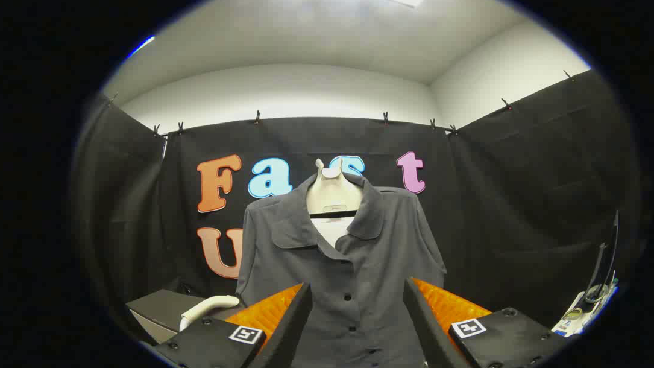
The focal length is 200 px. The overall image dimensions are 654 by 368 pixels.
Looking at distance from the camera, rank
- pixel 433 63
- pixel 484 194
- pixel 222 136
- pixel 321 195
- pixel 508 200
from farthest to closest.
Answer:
pixel 433 63, pixel 222 136, pixel 484 194, pixel 508 200, pixel 321 195

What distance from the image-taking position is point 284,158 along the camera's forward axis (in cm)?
114.1

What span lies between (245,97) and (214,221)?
121.5 centimetres

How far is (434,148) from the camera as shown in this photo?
1289 mm

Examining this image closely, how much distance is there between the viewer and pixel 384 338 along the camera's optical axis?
0.971ft

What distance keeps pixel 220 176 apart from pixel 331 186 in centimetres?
91.4

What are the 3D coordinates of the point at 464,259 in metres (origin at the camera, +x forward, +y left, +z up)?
(0.970, -0.891, -0.556)

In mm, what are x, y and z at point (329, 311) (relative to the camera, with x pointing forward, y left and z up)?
(324, 5, -297)

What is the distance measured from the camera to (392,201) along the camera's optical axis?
43.3 centimetres

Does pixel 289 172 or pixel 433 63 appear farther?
pixel 433 63

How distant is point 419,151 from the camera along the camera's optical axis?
4.115 feet

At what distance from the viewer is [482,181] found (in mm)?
977

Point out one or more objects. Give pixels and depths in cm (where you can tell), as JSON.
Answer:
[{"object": "garment steamer", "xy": [217, 301]}, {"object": "dark grey short-sleeved shirt", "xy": [351, 261], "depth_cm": 35.5}, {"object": "white mannequin torso", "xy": [331, 198], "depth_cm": 42.8}]

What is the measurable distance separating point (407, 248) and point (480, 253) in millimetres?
924

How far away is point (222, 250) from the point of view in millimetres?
963

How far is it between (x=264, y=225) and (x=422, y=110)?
2047mm

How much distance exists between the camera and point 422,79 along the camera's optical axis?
77.30 inches

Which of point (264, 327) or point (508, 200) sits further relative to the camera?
point (508, 200)
